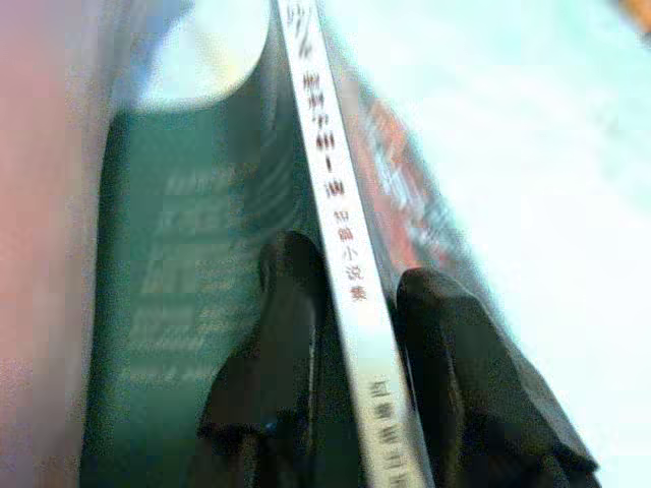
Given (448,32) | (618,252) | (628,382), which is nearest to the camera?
(628,382)

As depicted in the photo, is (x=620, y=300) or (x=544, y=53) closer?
(x=620, y=300)

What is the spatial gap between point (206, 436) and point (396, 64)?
286 mm

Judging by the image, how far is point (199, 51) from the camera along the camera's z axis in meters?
0.228

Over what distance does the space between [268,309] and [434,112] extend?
23.6cm

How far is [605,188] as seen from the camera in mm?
276

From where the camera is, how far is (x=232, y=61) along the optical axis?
0.230 meters

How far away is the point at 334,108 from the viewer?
8.0 centimetres

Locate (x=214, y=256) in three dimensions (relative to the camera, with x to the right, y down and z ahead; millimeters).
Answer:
(-37, 3, 134)

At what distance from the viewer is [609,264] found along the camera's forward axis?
23.3cm

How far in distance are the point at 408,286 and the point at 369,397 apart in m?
0.022

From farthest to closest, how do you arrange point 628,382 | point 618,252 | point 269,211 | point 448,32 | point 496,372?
1. point 448,32
2. point 618,252
3. point 628,382
4. point 269,211
5. point 496,372

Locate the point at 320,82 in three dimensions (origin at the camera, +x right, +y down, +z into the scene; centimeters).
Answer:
(-0.2, -3.2, 8.1)

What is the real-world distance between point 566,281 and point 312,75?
0.626 feet

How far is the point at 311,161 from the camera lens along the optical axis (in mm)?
76

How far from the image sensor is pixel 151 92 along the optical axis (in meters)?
0.191

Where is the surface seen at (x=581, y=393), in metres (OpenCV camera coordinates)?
(0.108, 0.064, 0.178)

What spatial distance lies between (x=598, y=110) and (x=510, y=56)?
8.5 cm

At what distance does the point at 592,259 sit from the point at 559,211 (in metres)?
0.034

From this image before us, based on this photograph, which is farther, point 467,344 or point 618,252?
point 618,252

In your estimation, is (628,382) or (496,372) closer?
(496,372)

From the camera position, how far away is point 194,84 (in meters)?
0.199

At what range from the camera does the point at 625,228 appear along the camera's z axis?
256mm
